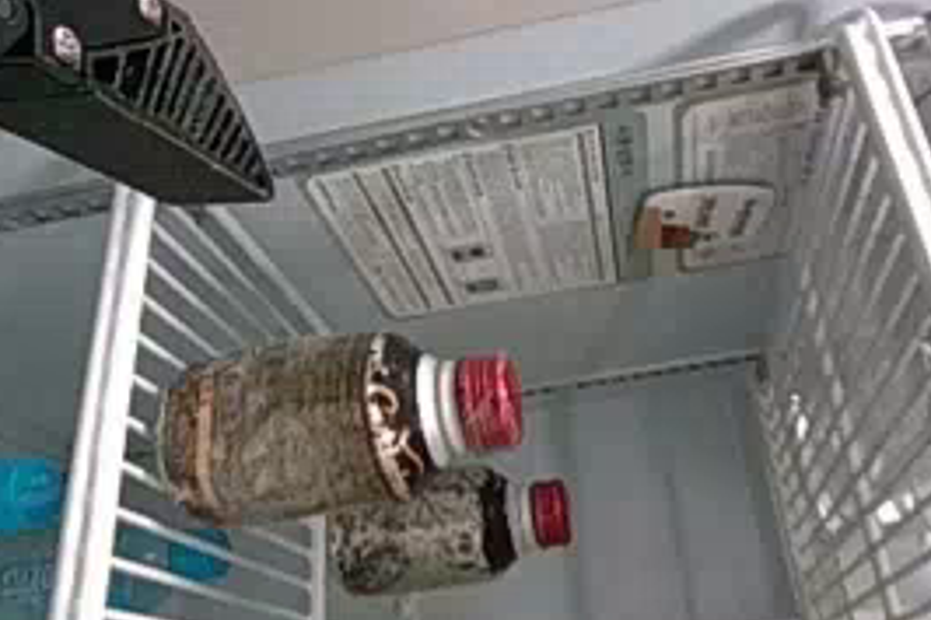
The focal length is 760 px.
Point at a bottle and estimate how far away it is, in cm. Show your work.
Pixel: (439, 541)
Edges: (329, 548), (567, 508)
Apparent span = √((567 − 329)² + (548 − 508)²) = 241 px
Real span ≈ 12.8 cm
Distance = focal length × real span ÷ apparent span = 760 × 12.8 ÷ 241 = 40.4 cm
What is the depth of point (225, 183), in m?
0.153
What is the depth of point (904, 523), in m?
0.304
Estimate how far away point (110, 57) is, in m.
0.114
